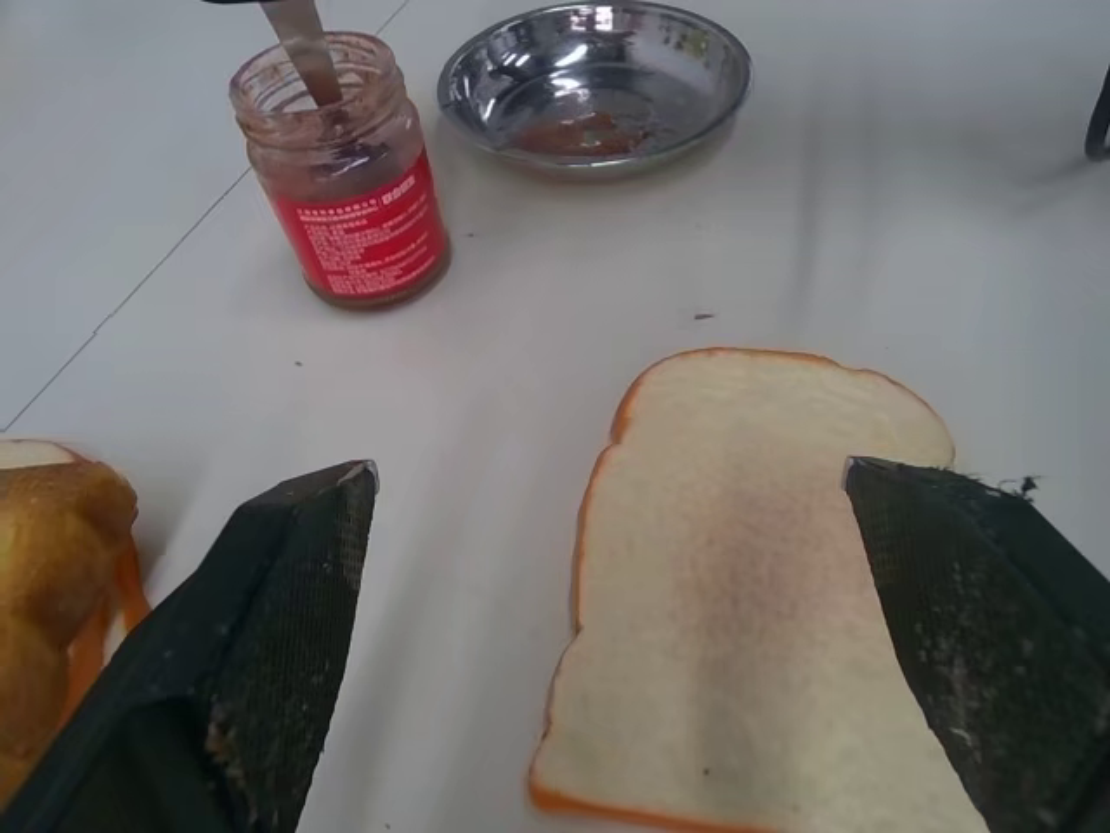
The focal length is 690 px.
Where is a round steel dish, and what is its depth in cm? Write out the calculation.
Position in the image: (595, 82)
Endpoints: (437, 88), (748, 88)
Apparent span = 748 - 437 = 311 px
Physical span ≈ 13.7 cm
Depth = focal length · physical span / apparent span = 690 · 13.7 / 311 = 30.4 cm
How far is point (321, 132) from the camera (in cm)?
19.7
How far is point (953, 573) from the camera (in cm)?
7.5
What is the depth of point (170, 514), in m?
0.208
